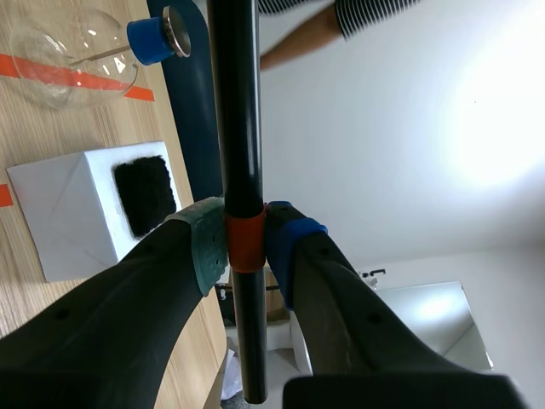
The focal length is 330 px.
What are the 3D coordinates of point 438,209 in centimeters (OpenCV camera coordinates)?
(100.0, 4.0, 206.9)

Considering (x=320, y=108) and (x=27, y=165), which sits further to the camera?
(x=320, y=108)

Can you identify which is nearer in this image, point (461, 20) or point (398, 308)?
point (461, 20)

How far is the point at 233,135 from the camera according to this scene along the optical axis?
9.5 cm

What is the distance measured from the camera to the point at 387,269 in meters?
2.516

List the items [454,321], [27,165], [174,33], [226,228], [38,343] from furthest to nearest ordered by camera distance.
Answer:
1. [454,321]
2. [174,33]
3. [27,165]
4. [226,228]
5. [38,343]

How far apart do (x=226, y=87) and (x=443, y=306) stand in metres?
2.639

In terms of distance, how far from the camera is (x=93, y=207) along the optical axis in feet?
0.927

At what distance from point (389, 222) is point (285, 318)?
3.482 feet

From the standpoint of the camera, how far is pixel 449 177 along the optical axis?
73.36 inches

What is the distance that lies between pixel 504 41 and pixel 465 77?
179mm

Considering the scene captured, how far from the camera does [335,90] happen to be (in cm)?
145.5

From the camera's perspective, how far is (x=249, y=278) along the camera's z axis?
0.121 metres

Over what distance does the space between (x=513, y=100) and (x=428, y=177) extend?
53.6 cm

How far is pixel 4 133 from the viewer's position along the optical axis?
28.9 centimetres

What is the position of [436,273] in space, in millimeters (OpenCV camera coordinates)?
(1168, 518, 2440)

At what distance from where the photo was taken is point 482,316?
225.0cm

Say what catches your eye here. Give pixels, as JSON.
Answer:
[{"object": "orange-red band", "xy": [245, 240]}]
